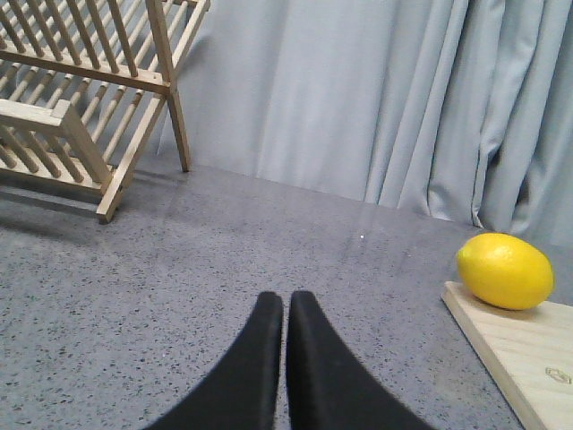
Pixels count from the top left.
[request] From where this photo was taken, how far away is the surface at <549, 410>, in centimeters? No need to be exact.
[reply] about 27 cm
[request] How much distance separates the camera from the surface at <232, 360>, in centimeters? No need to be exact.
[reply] about 8 cm
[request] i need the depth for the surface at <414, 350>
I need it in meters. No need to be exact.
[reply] about 0.34 m
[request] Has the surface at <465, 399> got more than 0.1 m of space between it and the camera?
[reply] yes
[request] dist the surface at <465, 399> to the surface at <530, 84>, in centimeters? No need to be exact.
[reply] about 57 cm
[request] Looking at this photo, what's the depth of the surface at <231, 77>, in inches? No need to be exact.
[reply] about 29 in
